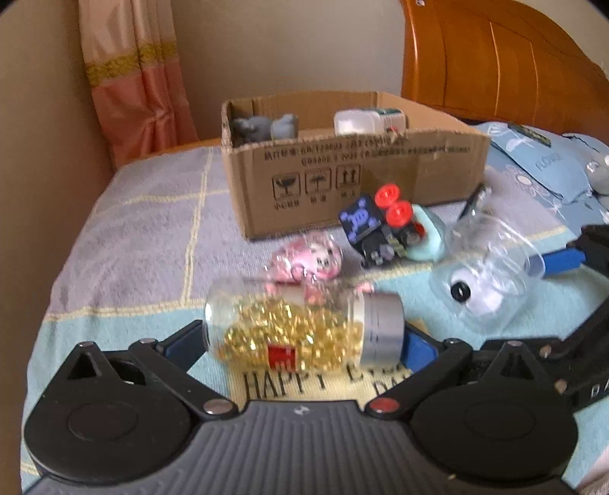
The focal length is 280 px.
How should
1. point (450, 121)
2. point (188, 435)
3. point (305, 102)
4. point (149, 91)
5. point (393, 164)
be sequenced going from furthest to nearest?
point (149, 91), point (305, 102), point (450, 121), point (393, 164), point (188, 435)

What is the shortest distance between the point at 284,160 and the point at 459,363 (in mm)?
160

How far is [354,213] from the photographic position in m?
0.201

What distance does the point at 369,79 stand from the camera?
2.763ft

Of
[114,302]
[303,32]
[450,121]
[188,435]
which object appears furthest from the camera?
[303,32]

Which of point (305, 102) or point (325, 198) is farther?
point (305, 102)

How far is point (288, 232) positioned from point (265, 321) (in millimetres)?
117

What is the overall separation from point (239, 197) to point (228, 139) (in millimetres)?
44

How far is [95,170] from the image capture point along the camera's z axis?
1.771 feet

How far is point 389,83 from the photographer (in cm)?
85.8

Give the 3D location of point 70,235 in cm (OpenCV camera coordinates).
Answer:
(-47.5, -4.0, 43.8)

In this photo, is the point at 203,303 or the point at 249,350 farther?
the point at 203,303

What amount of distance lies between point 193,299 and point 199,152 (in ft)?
0.899

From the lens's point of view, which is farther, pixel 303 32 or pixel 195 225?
pixel 303 32

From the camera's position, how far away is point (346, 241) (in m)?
0.220

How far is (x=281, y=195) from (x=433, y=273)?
12.4 cm

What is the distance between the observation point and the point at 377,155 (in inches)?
7.95

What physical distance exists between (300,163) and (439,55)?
82.8 centimetres

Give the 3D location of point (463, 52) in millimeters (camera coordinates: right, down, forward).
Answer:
(528, -661, 631)

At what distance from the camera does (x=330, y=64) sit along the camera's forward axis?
0.795 meters

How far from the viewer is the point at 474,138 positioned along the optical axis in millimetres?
211

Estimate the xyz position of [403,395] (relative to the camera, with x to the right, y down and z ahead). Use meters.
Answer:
(0.026, 0.036, 0.062)

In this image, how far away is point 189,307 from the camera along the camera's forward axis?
0.176 meters
